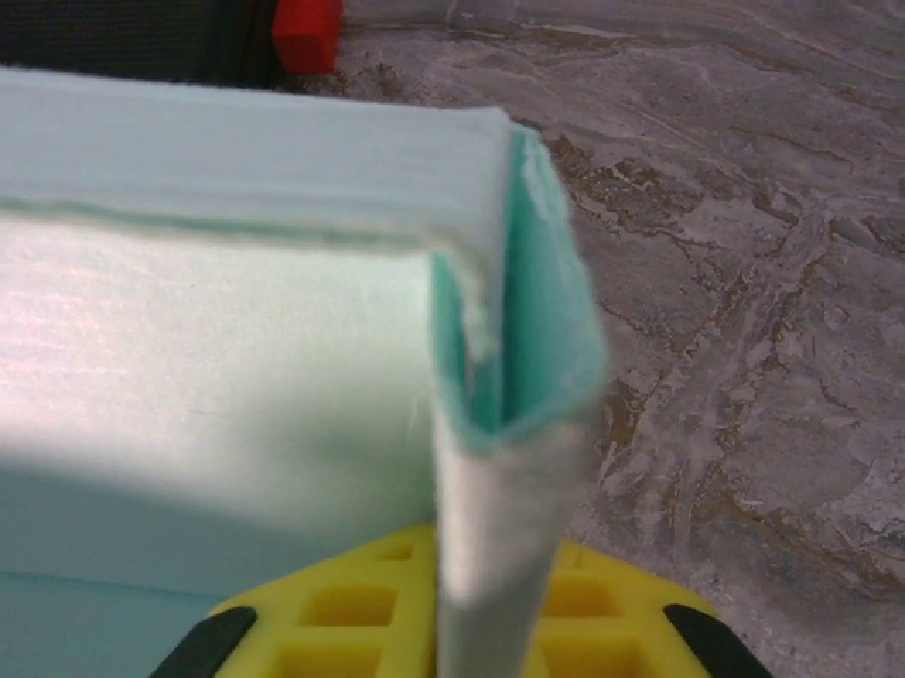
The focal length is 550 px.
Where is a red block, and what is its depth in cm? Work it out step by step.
Pixel: (306, 24)
Endpoints: (272, 37), (337, 37)
Apparent size = 337 - 272 = 65 px
Real size ≈ 4.0 cm
Distance = focal length * real size / apparent size = 550 * 4.0 / 65 = 33.8 cm
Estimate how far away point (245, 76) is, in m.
0.290
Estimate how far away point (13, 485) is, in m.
0.112
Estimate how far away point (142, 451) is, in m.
0.103
